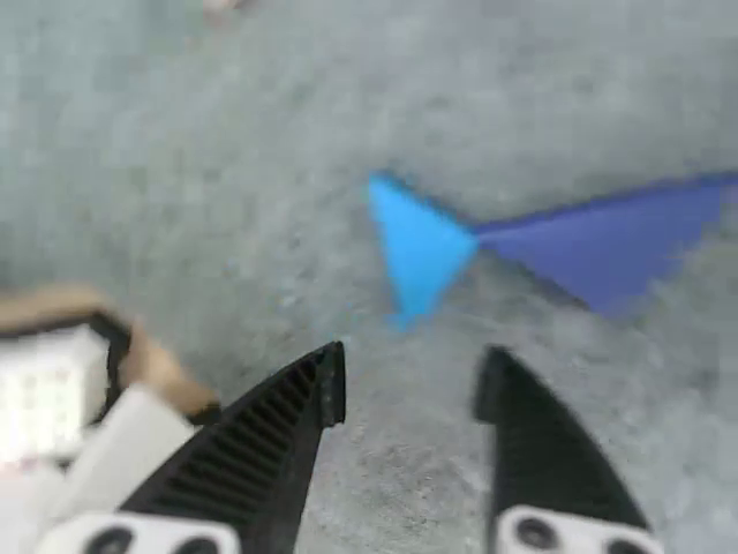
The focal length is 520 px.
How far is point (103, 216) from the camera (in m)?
0.152
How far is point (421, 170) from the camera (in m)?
0.143
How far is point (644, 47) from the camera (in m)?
0.128
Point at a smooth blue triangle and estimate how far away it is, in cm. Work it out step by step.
Pixel: (427, 247)
Edges: (383, 252), (469, 230)
Size in pixels = sqrt((469 - 383)^2 + (252 - 230)^2) = 89 px
Real size: about 2.5 cm
Depth = focal length * real size / size in pixels = 520 * 2.5 / 89 = 14.6 cm
